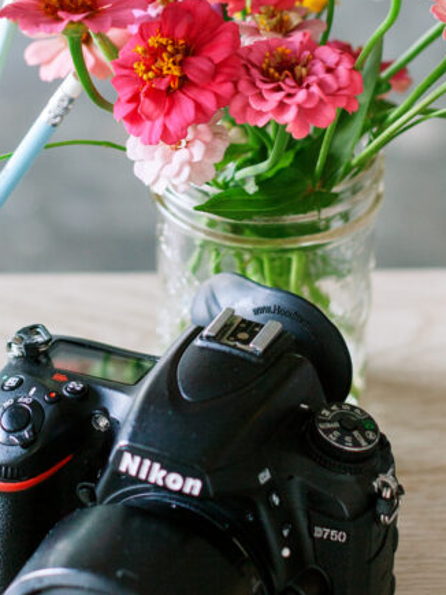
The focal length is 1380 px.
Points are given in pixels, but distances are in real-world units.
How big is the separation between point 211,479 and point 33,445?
0.09 meters

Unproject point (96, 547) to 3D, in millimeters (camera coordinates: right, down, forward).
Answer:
(-48, 94, 527)

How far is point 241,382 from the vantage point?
1.82ft

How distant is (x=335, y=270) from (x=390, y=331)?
0.15 metres

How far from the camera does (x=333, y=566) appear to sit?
58cm

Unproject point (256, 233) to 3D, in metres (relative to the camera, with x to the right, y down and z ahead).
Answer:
(0.02, -0.03, 0.66)

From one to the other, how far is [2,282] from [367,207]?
28 cm

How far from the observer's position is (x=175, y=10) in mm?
547

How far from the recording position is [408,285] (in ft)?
2.90

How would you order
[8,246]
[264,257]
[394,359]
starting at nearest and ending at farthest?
[264,257]
[394,359]
[8,246]

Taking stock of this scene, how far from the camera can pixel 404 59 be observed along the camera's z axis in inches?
26.2

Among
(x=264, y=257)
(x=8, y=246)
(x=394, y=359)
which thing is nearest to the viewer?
(x=264, y=257)

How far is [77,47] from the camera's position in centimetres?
56

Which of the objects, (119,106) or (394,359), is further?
(394,359)

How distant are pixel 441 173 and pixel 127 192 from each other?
0.36 m

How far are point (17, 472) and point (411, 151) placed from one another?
1.10m

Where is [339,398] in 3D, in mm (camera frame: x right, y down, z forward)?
(53, 46, 638)

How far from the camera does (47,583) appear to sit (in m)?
0.52

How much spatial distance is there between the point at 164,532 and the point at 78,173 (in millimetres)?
1085

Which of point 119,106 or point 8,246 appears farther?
point 8,246

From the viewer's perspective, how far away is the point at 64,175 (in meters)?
1.58

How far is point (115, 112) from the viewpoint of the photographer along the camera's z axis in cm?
55
